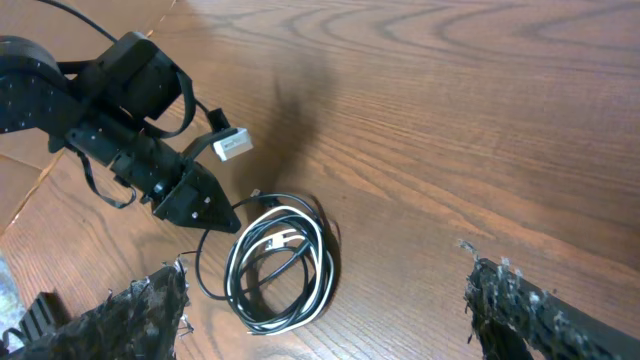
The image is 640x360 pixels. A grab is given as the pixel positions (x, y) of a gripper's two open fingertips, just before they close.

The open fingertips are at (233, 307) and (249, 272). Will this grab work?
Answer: No

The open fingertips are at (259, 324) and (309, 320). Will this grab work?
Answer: No

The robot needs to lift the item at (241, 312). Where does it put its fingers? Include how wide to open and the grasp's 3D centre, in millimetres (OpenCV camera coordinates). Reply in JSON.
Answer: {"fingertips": [[297, 290], [333, 313]], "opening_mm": 50, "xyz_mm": [-2, 131, 346]}

